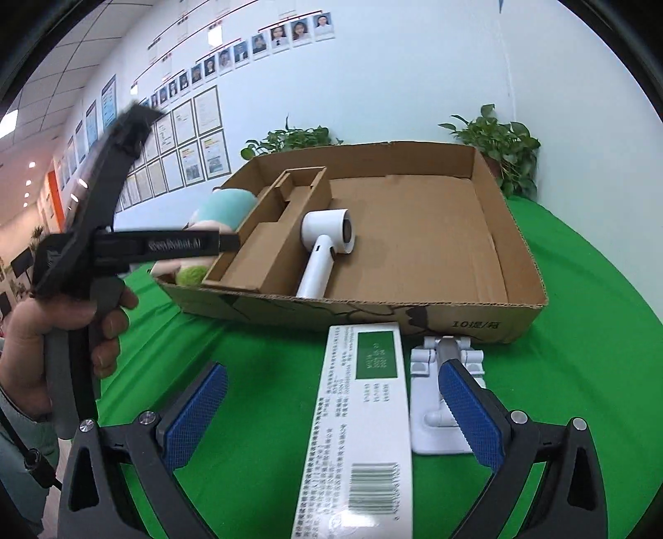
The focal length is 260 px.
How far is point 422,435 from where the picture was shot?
0.150 m

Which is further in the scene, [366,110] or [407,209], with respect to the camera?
[366,110]

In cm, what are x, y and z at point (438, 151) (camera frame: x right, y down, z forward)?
(19.7, -25.4, 39.4)

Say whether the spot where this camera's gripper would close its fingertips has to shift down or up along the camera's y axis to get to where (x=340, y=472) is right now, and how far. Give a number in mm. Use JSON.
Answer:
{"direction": "down", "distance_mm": 66}

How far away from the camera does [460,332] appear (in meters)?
0.214

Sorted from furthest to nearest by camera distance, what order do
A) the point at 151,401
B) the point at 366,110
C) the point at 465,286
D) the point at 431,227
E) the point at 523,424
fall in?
the point at 366,110, the point at 431,227, the point at 465,286, the point at 151,401, the point at 523,424

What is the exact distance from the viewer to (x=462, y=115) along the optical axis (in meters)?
0.896

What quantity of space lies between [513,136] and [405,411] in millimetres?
1091

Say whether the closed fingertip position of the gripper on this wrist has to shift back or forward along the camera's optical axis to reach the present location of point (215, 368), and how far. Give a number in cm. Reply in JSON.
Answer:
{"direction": "back", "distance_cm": 3.1}

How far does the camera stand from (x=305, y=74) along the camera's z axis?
99.5 centimetres

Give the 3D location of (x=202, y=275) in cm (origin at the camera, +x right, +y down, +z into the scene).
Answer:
(-15.5, -1.6, 27.6)

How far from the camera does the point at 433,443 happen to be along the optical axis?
0.144m

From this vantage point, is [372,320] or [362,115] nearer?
[372,320]

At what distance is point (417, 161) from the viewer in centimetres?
42.1

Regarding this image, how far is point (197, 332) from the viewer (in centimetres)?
29.6

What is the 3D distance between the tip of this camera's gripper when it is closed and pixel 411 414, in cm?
9.0

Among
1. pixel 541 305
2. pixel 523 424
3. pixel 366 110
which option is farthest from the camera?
pixel 366 110

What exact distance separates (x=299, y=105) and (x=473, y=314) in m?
1.404

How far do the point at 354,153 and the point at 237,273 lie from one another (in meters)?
0.326

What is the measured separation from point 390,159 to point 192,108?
1.732 meters

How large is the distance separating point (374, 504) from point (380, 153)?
1.644 feet

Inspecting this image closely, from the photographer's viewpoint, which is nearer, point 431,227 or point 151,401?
point 151,401

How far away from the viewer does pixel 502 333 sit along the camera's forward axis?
0.200 meters

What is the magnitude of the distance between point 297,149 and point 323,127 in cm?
85.4

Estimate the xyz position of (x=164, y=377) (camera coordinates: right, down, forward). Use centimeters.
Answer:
(-19.2, 10.1, 23.3)

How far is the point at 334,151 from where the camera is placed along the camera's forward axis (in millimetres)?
448

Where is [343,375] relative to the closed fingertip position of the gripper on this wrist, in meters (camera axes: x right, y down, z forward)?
(0.007, 0.027, 0.048)
